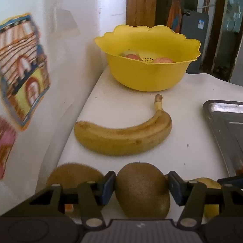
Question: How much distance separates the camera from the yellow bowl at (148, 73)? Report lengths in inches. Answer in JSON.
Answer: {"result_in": 10.4}

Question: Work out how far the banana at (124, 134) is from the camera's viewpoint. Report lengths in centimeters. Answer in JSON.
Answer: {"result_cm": 19.7}

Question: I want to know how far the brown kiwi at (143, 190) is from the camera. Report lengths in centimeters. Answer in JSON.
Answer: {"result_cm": 11.7}

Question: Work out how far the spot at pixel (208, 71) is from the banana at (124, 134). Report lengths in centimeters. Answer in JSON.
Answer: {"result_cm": 231.7}

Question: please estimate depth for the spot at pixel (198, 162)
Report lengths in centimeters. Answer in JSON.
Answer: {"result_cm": 19.3}

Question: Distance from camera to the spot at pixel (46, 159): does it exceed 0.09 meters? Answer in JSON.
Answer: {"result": true}

